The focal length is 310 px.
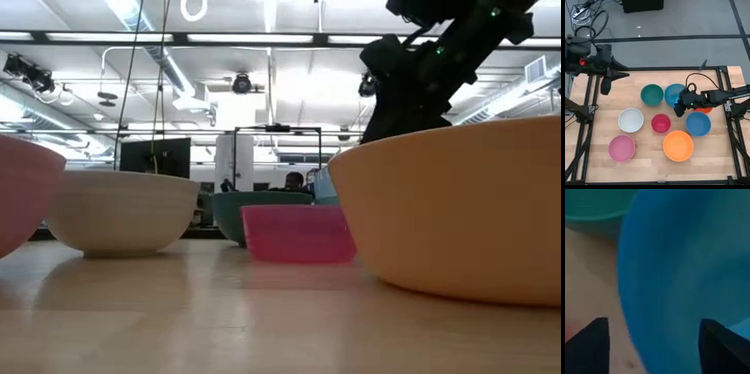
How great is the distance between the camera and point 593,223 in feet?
0.650

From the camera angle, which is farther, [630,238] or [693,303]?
[693,303]

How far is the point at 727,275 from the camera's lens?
0.182 metres

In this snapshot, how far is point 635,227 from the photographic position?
15.3 centimetres

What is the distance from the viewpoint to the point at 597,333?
3.55 inches

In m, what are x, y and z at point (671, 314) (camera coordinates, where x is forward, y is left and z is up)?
(0.166, -0.007, -0.017)

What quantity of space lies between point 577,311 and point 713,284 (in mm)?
120

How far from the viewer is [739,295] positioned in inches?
7.24

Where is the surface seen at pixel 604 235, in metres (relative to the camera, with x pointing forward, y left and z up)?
(0.223, 0.039, 0.034)

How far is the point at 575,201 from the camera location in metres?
0.265

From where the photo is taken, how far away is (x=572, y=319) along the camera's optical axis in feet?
0.810

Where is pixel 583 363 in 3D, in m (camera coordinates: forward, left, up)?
(0.071, 0.017, -0.019)

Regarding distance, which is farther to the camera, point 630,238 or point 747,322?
point 747,322

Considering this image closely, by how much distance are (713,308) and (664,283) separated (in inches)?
1.34

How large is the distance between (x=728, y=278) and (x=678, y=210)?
0.160 feet

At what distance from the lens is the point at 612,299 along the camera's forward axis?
24.8 centimetres

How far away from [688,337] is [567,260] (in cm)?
14.6

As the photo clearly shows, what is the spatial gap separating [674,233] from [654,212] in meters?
0.017

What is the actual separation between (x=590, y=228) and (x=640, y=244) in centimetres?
6.6

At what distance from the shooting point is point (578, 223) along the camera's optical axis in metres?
0.200
